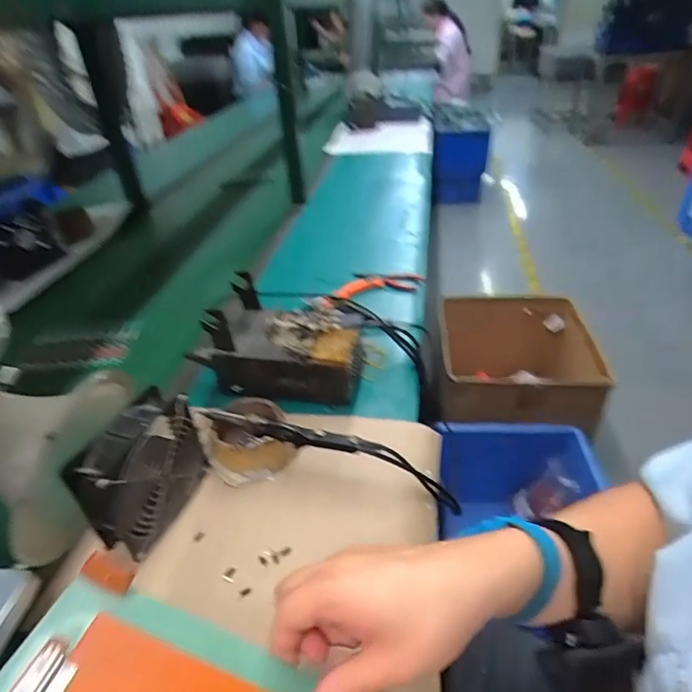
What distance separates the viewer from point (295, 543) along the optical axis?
1.487ft

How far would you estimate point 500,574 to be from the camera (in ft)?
0.979

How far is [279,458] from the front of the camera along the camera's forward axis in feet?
1.706

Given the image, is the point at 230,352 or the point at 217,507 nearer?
the point at 217,507

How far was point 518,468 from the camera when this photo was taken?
1.190 metres

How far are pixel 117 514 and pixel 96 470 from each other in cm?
4.6

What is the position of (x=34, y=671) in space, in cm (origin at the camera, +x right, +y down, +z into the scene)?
(-15.0, 15.7, 23.0)

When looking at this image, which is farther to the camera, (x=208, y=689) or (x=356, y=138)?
(x=356, y=138)

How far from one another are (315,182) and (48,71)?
0.635m

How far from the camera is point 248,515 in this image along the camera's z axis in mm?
484

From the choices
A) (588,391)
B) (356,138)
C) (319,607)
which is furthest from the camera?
(356,138)

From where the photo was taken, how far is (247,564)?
1.433ft

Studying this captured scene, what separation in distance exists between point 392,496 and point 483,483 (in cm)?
80.4

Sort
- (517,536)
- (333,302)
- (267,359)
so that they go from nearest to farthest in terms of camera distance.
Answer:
(517,536), (267,359), (333,302)

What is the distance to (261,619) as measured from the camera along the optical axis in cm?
39.5

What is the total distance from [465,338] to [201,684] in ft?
4.423

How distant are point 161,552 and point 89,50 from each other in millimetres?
1123

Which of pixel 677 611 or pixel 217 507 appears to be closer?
pixel 677 611

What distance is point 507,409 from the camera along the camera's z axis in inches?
48.17

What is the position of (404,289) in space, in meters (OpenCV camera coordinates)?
(0.102, -0.099, 0.837)

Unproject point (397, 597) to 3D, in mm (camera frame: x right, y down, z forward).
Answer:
(31, 151, 286)

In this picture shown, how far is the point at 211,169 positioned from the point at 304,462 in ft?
3.676

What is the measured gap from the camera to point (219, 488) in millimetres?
508
